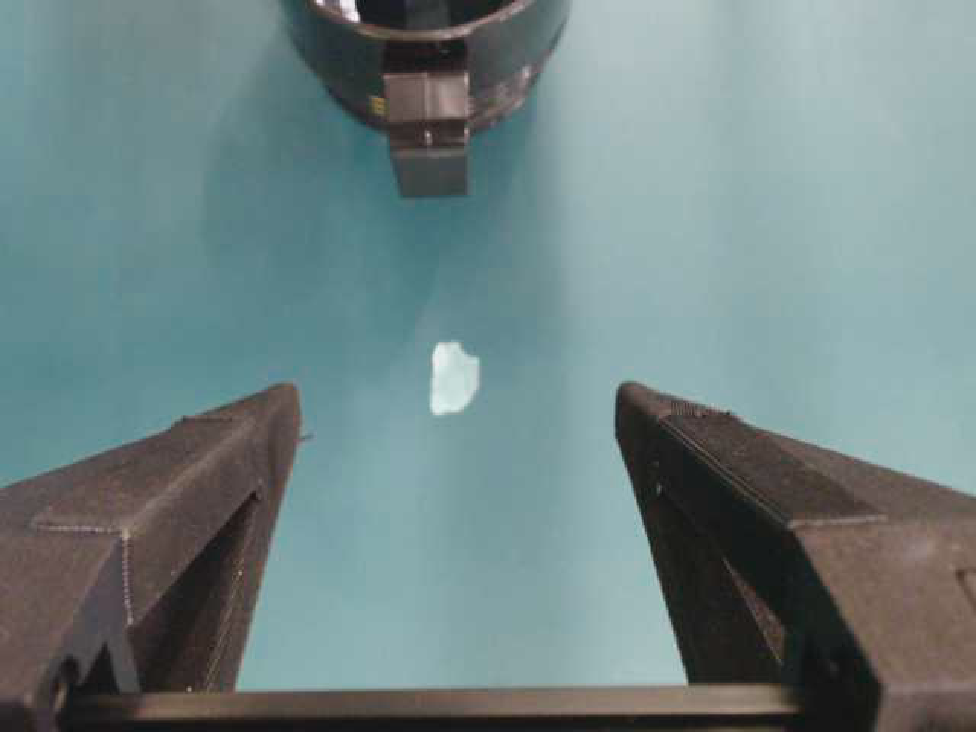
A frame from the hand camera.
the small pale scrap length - 2 centimeters
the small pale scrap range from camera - 24 centimeters
